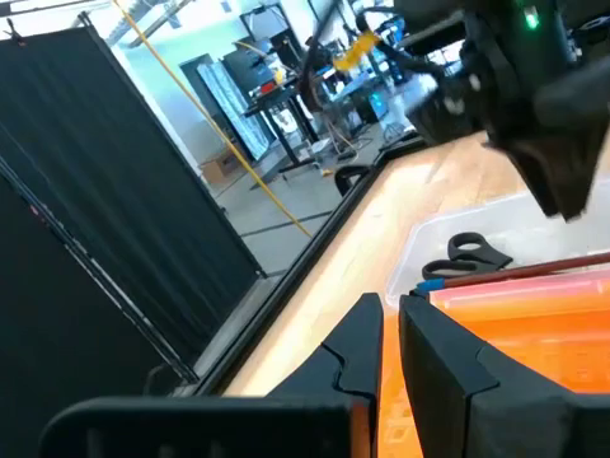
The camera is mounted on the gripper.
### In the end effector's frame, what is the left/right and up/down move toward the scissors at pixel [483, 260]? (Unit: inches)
Right by 4.3 in, then down by 3.6 in.

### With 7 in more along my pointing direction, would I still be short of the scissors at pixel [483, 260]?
Yes.

